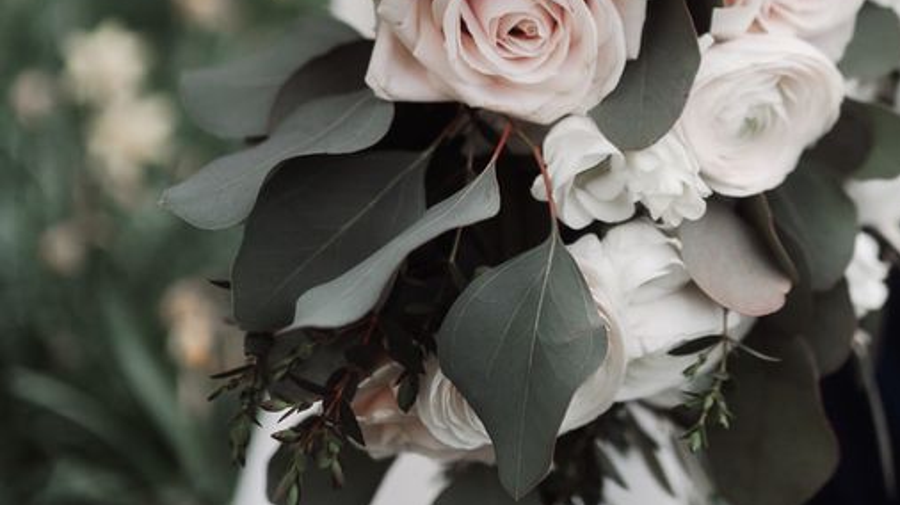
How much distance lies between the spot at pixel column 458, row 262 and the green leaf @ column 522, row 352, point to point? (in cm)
4.8 centimetres.

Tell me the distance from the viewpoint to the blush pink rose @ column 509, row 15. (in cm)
70.4 centimetres.

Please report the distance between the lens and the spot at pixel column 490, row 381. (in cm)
68.8 centimetres.

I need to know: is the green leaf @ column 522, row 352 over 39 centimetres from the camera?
Yes.

